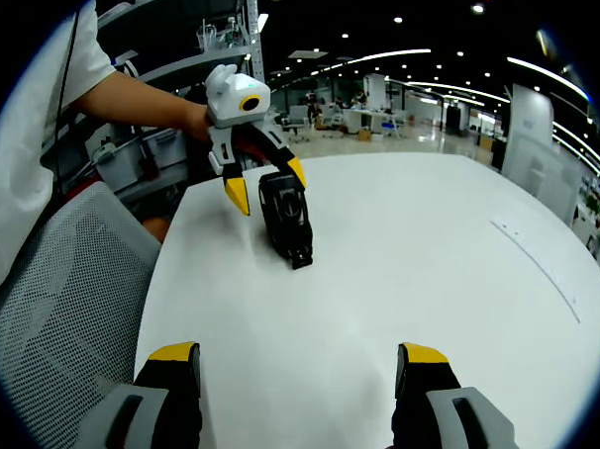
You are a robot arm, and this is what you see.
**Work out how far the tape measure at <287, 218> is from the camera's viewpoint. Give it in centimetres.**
about 23.3 cm

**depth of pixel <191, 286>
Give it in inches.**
about 8.7 in

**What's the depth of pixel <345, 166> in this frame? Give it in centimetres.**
about 53.1 cm

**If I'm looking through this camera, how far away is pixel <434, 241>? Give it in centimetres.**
about 24.9 cm

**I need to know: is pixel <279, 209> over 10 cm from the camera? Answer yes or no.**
yes

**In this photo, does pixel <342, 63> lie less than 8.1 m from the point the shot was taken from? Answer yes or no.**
yes

